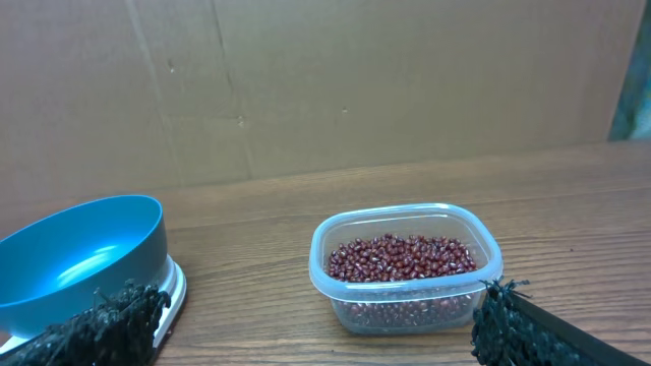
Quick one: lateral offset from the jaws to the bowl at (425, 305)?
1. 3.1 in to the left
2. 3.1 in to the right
2
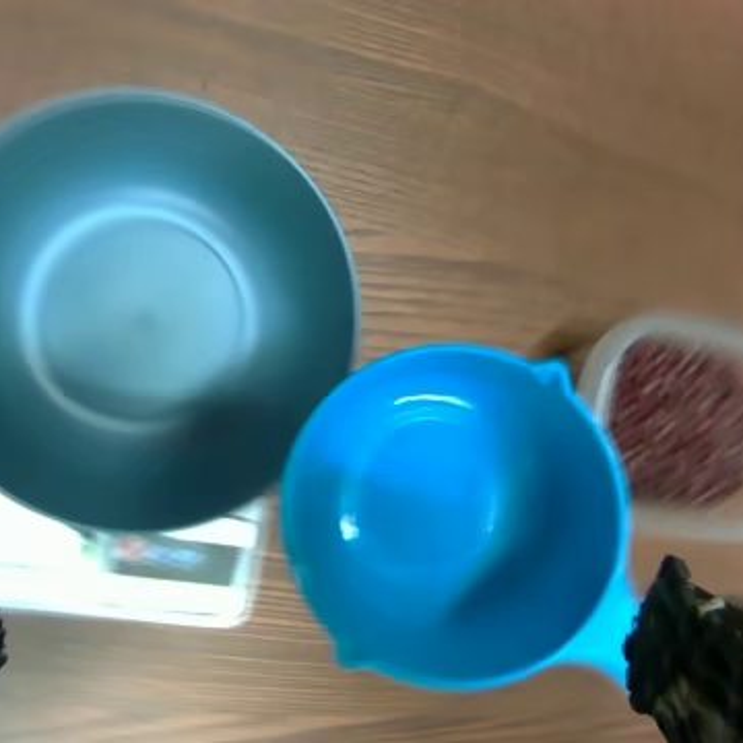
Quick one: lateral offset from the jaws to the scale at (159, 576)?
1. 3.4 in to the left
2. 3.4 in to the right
1
